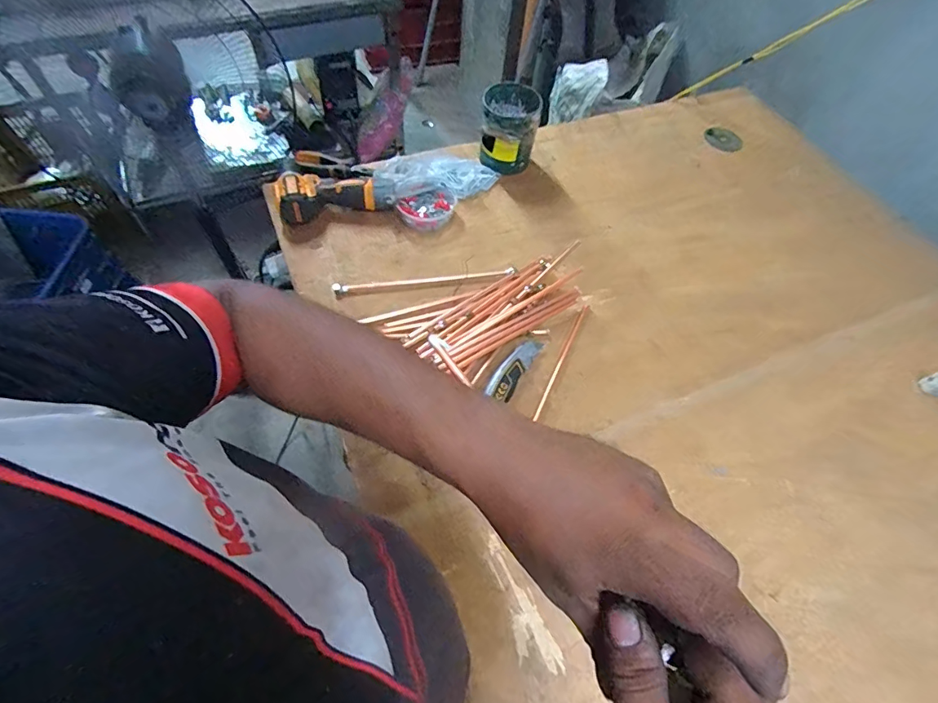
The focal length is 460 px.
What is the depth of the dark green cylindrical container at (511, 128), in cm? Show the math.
Edges: (513, 81), (508, 175)
Real span: about 18.7 cm
Span in pixels = sqrt((513 - 508)^2 + (175 - 81)^2) = 94 px
Depth = focal length * real span / span in pixels = 460 * 18.7 / 94 = 91.5 cm
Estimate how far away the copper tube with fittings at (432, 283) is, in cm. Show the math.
Edges: (330, 289), (515, 272)
Real span: about 31.4 cm
Span in pixels = sqrt((515 - 330)^2 + (289 - 272)^2) = 186 px
Depth = focal length * real span / span in pixels = 460 * 31.4 / 186 = 77.7 cm
